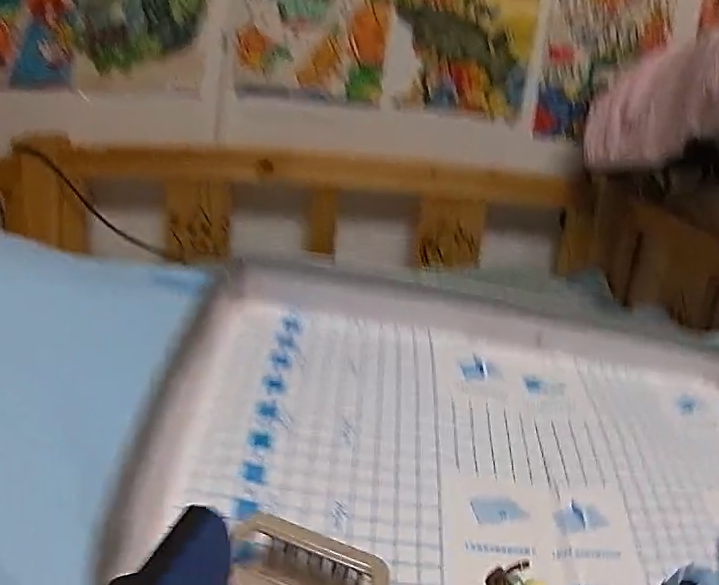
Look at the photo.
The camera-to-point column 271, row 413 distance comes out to 11.6 inches.
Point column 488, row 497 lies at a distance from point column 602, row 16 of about 40.7 inches.
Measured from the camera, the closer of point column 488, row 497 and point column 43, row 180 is point column 488, row 497.
